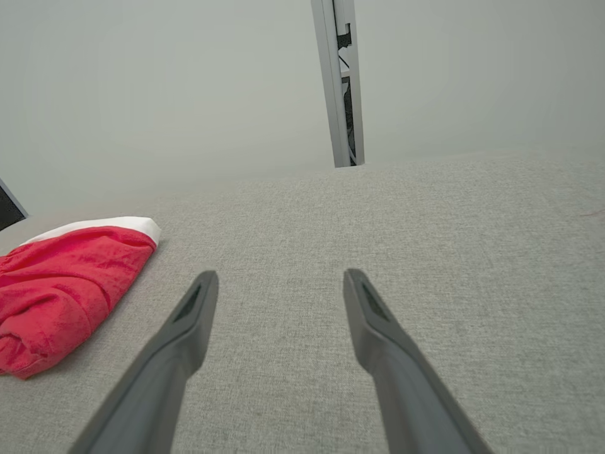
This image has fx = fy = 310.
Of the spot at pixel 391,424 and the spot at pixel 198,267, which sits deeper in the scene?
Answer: the spot at pixel 198,267
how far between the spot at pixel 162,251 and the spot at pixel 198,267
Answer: around 58 millimeters
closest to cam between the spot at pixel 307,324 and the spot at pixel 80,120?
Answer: the spot at pixel 307,324
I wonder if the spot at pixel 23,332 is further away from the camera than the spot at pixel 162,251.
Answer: no
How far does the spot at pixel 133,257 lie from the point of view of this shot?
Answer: around 257 millimeters
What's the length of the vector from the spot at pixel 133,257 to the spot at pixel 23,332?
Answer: around 93 millimeters
